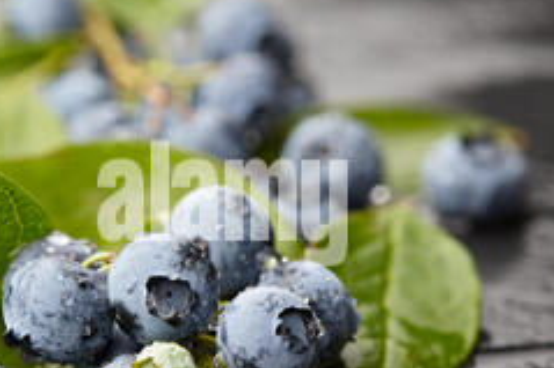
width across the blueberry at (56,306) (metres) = 0.016
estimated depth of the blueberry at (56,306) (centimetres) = 35.2
